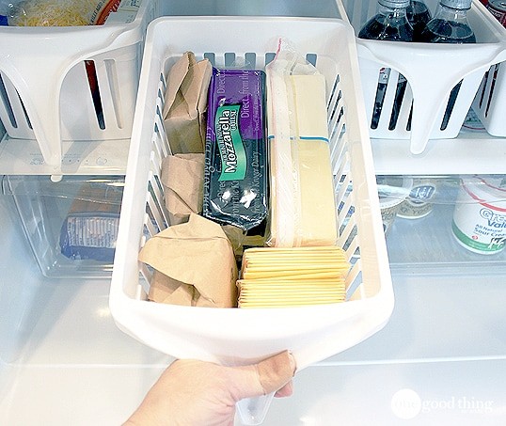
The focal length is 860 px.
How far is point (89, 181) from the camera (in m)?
0.764
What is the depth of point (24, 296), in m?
0.833
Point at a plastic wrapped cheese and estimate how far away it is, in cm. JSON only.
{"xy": [298, 157], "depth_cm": 66.7}
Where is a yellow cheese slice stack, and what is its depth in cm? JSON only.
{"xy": [292, 276], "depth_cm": 60.8}
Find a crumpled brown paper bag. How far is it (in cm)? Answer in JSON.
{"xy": [186, 103], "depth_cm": 70.7}
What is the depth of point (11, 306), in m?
0.807
